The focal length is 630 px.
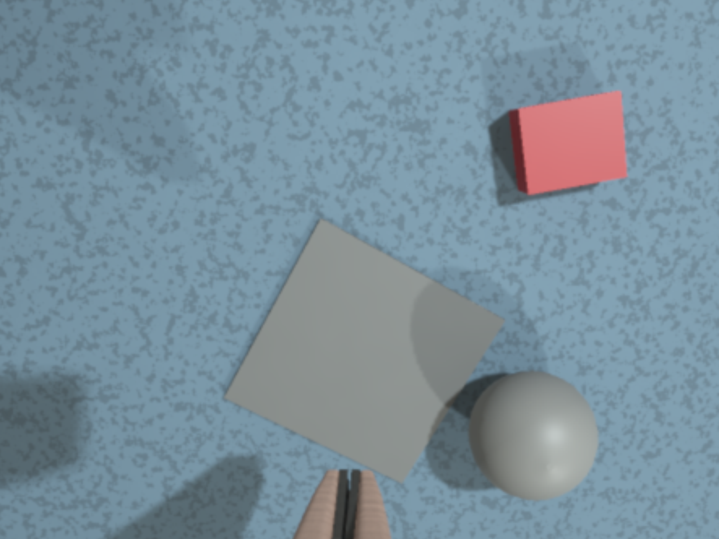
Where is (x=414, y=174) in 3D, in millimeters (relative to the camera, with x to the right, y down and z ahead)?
(17, -29, 195)

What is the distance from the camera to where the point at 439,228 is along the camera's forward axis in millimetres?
199

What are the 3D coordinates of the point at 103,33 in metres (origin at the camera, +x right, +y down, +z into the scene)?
(-0.073, -0.067, 0.188)

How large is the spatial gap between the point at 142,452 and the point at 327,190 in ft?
0.359

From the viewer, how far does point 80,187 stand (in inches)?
7.76

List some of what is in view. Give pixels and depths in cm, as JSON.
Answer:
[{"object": "block", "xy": [568, 143], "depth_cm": 18.0}, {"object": "ball", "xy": [533, 435], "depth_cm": 17.3}, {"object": "tile", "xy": [362, 353], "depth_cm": 20.6}]

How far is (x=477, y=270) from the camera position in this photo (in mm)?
201

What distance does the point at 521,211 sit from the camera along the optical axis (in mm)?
197

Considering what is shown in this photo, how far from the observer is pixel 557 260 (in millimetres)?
201

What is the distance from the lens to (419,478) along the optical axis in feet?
0.714

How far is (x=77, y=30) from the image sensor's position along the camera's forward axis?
188 millimetres

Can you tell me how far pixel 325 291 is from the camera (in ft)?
0.660

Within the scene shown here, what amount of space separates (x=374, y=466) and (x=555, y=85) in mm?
138
